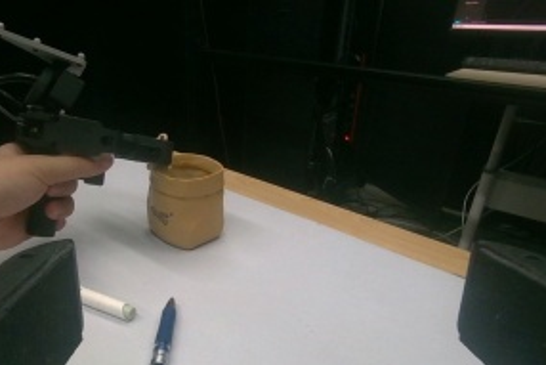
(1) Is the cup narrow enough to fit between gripper fingers that open to 0.1 m?
Options: Yes | No
Solution: Yes
(2) Right or left: which way would the cup need to move to be horizontally centred in the frame?
Options: left | right
Solution: right
